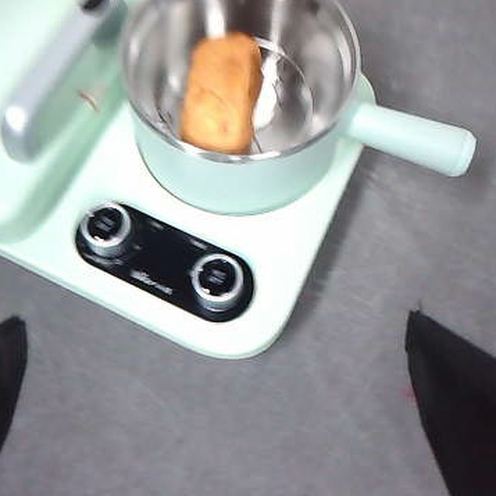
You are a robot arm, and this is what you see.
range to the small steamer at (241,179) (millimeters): 397
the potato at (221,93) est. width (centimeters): 4.7
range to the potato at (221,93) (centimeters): 39.4
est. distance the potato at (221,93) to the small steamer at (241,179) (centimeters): 5.6
